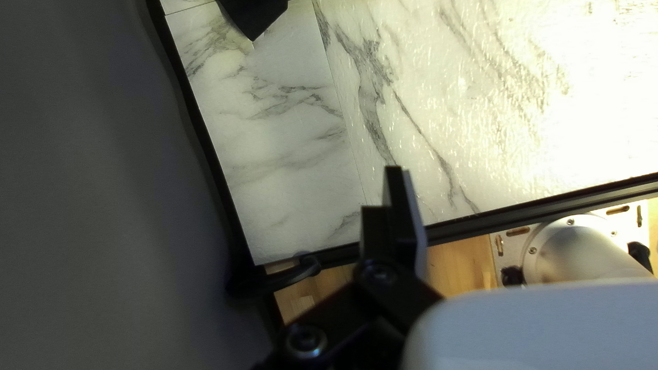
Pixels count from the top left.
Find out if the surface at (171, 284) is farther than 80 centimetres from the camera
No.

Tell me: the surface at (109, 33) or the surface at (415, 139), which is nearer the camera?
The surface at (109, 33).

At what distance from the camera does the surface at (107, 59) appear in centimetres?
Approximately 42.3 centimetres.

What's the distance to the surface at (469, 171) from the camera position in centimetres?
Approximately 54.2 centimetres.

